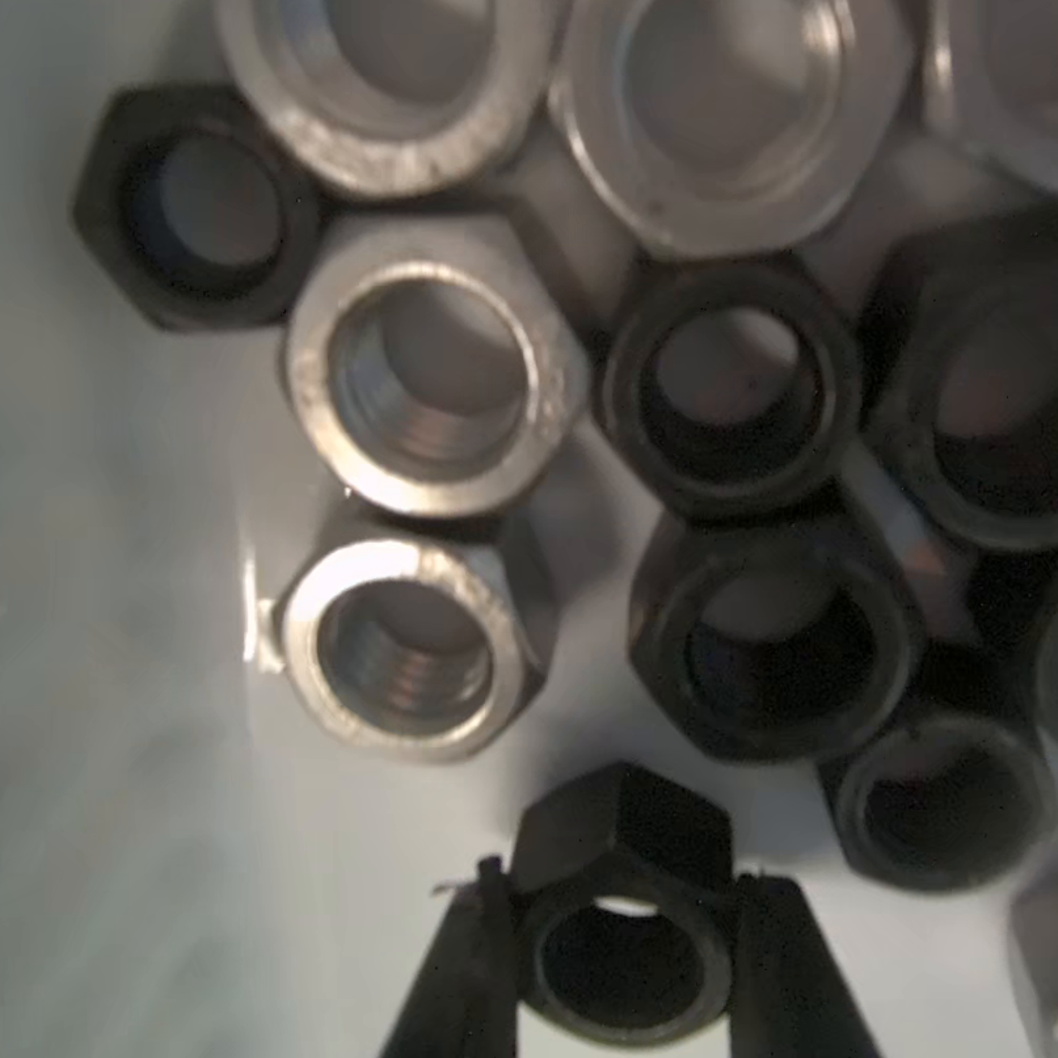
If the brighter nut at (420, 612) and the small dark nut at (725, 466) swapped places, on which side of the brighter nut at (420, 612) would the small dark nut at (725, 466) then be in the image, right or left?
left
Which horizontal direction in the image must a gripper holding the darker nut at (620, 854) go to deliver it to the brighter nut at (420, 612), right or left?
left
